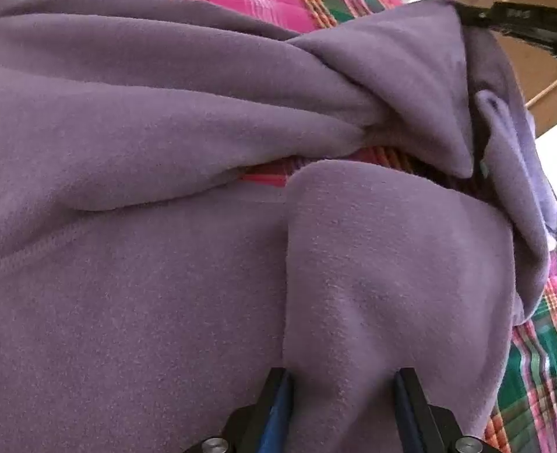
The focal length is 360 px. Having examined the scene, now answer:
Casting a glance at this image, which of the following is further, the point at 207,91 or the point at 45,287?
the point at 207,91

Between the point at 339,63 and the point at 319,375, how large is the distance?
0.493ft

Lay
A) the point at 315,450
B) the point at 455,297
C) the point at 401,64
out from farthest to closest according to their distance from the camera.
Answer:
1. the point at 401,64
2. the point at 455,297
3. the point at 315,450

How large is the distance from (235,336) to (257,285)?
2.1cm

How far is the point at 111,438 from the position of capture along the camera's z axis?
3.36 inches

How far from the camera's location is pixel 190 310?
11.6 cm

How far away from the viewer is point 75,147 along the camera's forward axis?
0.351 feet

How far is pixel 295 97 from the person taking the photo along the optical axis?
6.58 inches

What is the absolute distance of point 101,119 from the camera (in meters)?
0.11

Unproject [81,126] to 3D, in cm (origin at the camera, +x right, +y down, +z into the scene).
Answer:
(-7.0, -3.7, 11.0)

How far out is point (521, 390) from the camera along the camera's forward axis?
170mm

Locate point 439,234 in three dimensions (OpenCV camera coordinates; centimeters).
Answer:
(6.1, 0.2, 12.8)

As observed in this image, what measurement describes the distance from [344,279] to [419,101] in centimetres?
12.3

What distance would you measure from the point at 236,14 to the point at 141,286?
0.16 metres

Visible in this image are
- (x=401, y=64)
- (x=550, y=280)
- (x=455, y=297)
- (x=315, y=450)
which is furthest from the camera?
(x=550, y=280)

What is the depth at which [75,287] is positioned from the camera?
0.341ft

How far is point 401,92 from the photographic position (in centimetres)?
17.6

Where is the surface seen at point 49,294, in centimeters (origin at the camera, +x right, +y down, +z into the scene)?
(-7.6, 1.8, 9.9)

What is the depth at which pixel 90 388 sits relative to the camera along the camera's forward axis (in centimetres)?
9.1

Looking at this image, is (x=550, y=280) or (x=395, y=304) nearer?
(x=395, y=304)

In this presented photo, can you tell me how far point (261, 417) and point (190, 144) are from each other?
94 mm

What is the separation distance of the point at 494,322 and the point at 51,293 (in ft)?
0.55

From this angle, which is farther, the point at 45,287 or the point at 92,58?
the point at 92,58
